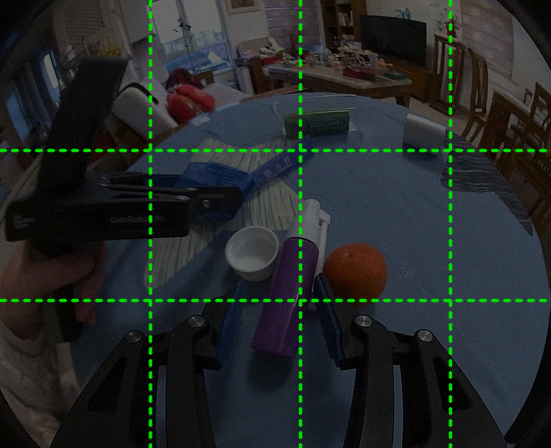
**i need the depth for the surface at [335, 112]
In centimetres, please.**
22.8 cm

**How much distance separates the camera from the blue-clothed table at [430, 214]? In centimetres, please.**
15.9 cm

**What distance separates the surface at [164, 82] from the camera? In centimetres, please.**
212.0 cm

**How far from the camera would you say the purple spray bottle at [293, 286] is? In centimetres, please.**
11.1 cm

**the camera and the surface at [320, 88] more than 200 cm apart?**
no

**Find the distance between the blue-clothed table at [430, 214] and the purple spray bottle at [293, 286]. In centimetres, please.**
14.8 cm

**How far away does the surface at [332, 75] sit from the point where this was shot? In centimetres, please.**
135.4 cm

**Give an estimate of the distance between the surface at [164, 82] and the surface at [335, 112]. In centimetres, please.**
314.7 cm

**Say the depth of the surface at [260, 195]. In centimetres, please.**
20.2 cm

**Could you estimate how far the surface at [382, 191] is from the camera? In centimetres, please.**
18.4 cm

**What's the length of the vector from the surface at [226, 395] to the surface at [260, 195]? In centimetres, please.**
17.0 cm

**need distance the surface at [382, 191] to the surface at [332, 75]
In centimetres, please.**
172.6 cm

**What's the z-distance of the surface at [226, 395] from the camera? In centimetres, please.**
10.1 cm

